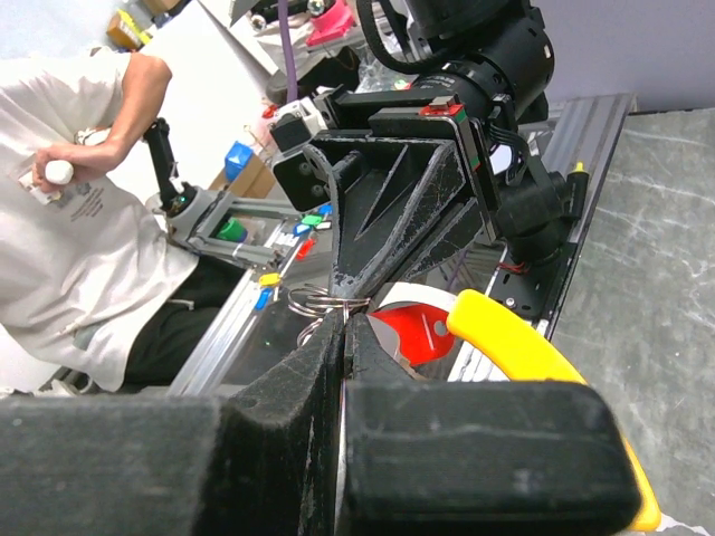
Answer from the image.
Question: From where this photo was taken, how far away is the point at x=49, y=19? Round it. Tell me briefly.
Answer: 215 centimetres, roughly.

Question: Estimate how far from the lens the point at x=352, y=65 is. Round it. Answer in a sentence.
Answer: I'd estimate 141 centimetres.

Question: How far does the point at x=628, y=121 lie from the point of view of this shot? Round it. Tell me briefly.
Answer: Around 63 centimetres.

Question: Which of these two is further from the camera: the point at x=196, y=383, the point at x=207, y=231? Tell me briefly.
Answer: The point at x=207, y=231, by depth.

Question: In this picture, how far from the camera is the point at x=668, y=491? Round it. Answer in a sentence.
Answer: The point at x=668, y=491 sits about 37 centimetres away.

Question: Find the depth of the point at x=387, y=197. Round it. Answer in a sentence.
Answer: I'd estimate 19 centimetres.

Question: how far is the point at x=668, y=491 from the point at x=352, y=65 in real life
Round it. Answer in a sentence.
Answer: It's about 137 centimetres.

